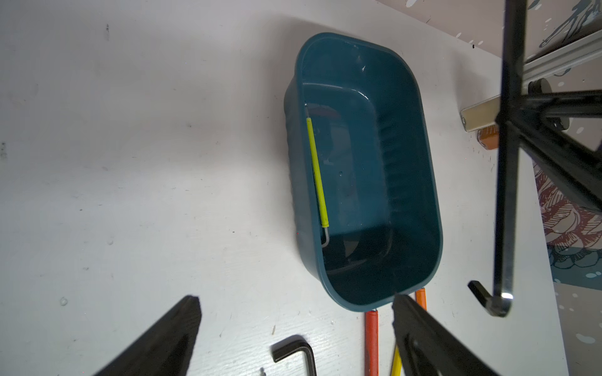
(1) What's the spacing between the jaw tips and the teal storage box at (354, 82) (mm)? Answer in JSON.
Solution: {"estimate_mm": 264}
